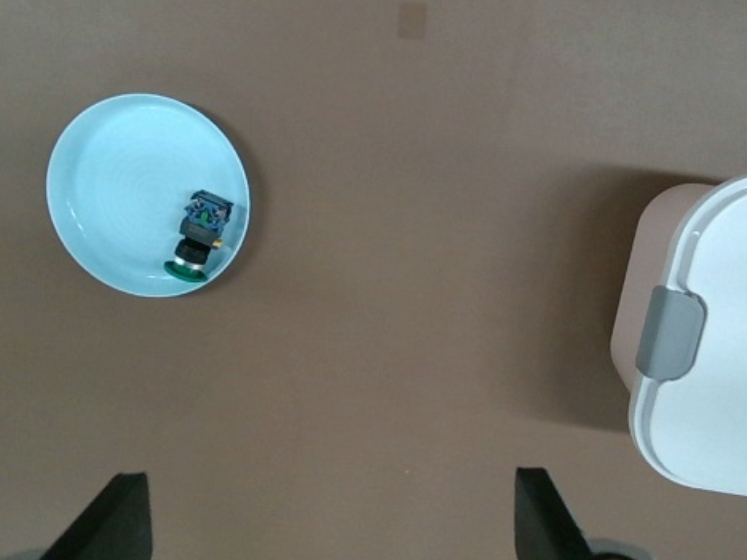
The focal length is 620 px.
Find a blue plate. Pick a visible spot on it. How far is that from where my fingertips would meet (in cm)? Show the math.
Where the fingertips would meet: pixel (336, 479), depth ≈ 16.4 cm
Blue plate: pixel (126, 166), depth ≈ 56.1 cm
Forward = object depth - fingertip depth = 56.1 - 16.4 = 39.7 cm
Right of the fingertips ≈ -21.6 cm
Down from the fingertips ≈ -13.4 cm
Distance = sqrt(forward^2 + right^2 + down^2) = sqrt(39.7^2 + (-21.6)^2 + (-13.4)^2) = 47.1 cm
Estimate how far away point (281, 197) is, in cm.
56.6
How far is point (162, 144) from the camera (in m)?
0.56
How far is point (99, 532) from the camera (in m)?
0.12
